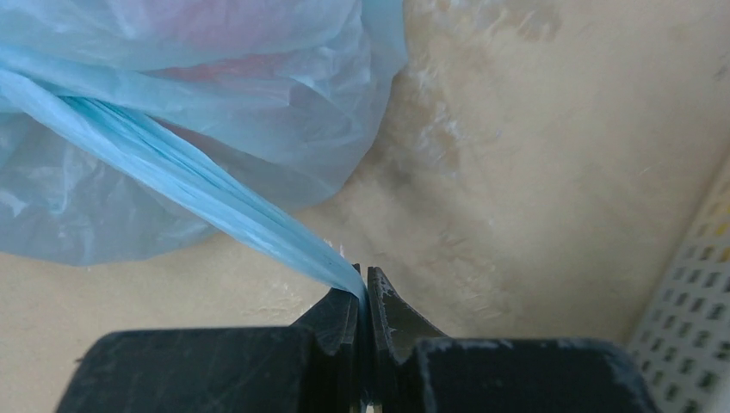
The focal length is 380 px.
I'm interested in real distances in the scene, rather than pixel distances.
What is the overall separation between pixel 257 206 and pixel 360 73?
9.2cm

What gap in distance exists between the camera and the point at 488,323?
0.196 meters

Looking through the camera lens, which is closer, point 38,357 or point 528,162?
point 528,162

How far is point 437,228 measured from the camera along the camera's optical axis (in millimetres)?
197

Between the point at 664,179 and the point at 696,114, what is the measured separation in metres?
0.034

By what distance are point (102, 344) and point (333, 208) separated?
169 millimetres

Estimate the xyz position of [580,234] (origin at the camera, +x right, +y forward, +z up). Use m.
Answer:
(0.106, 0.189, -0.012)

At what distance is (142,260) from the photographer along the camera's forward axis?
20.2cm

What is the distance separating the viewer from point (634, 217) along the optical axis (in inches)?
7.31

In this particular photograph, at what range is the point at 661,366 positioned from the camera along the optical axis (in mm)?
139

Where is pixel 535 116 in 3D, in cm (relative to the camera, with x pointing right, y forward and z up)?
(8.3, 18.8, 4.8)

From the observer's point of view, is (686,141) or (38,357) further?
(38,357)

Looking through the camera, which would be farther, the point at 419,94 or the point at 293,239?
the point at 419,94

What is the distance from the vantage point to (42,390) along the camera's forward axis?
227mm

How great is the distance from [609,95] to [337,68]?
0.442 ft

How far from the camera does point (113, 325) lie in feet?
0.721

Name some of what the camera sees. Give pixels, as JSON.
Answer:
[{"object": "twisted blue strand", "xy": [198, 185]}]

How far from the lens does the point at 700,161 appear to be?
0.181 m
